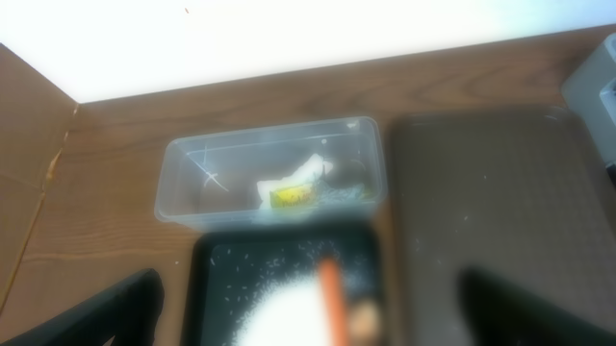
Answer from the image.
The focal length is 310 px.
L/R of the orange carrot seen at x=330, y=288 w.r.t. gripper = Right.
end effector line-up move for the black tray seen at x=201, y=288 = Left by 16.0 centimetres and down by 28.1 centimetres.
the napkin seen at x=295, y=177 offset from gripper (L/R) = Left by 2.3 centimetres.
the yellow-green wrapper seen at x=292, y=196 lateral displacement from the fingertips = Left by 2.6 centimetres.
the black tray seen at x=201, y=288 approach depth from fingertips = 26.6 centimetres.
